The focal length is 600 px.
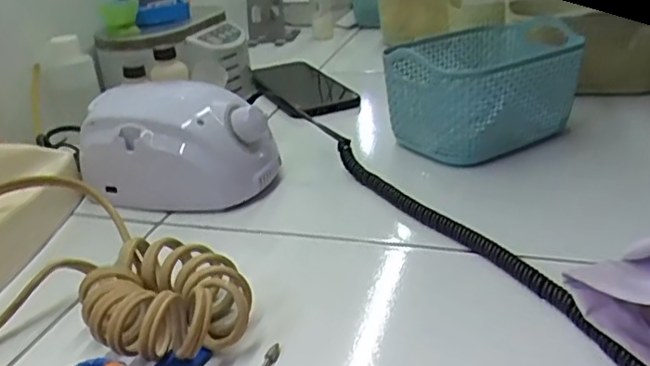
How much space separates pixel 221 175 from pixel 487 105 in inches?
8.37

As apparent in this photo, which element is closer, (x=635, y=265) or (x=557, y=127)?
(x=635, y=265)

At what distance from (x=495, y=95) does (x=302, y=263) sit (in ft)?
0.65

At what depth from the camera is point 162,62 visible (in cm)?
58.6

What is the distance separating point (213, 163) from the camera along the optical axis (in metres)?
0.45

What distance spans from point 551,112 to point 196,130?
0.30 meters

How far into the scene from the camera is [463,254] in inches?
15.19

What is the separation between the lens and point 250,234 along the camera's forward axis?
0.43 m

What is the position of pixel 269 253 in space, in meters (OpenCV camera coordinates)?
(-0.038, 0.048, 0.418)

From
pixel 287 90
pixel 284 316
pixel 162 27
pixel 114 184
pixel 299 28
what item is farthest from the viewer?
pixel 299 28

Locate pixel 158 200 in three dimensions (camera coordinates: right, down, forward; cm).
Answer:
(-12.7, 1.3, 46.0)

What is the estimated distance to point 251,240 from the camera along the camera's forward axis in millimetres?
424

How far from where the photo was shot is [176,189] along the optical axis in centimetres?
45.3

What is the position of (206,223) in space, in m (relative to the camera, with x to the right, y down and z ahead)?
(-0.087, 0.030, 0.445)

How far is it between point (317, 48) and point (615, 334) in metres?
0.71

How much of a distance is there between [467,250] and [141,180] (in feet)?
0.80

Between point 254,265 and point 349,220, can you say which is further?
point 349,220

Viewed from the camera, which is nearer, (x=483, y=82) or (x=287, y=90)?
(x=483, y=82)

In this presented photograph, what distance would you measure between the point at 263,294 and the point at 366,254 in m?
0.08

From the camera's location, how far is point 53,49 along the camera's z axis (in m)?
0.58

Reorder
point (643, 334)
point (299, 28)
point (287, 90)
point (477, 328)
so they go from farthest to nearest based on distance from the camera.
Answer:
point (299, 28) → point (287, 90) → point (477, 328) → point (643, 334)

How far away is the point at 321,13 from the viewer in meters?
0.91

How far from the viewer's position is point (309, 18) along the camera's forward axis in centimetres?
94.2
